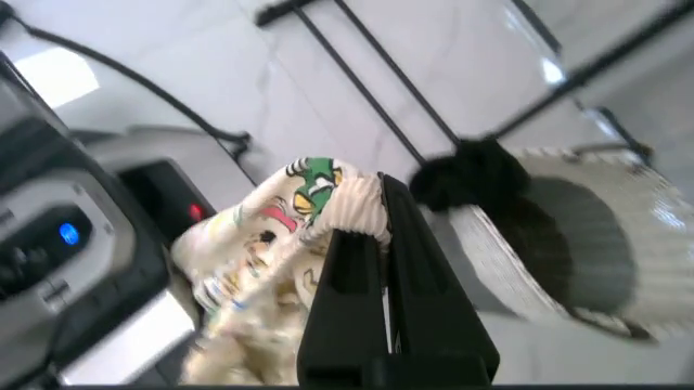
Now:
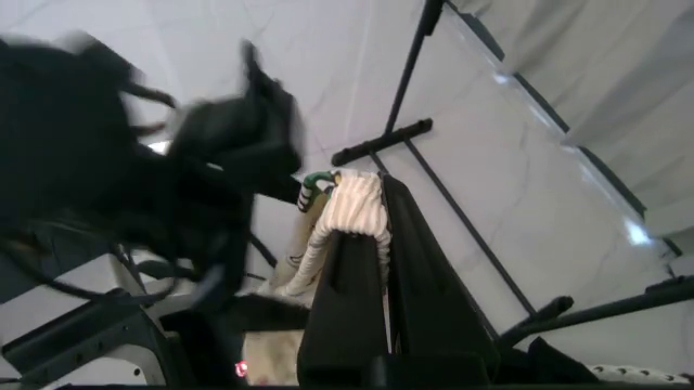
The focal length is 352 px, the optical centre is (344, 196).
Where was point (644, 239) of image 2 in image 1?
[559, 78]
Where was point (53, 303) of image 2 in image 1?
out of view
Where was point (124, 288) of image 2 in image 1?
[39, 117]
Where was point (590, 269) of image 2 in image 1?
[511, 106]
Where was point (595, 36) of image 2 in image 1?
out of view
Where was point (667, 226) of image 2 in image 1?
[576, 59]
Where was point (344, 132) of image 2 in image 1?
out of view
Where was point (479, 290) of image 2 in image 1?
[414, 135]
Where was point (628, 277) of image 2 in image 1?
[542, 111]
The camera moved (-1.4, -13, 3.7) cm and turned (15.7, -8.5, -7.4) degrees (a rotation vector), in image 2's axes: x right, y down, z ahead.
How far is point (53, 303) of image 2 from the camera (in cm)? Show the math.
Match in image 1: out of view, so can't triangulate
Depth by eye ≈ 40.5 cm
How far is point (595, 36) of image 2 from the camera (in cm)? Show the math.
Match in image 1: out of view, so can't triangulate
Depth by eye ≈ 117.2 cm
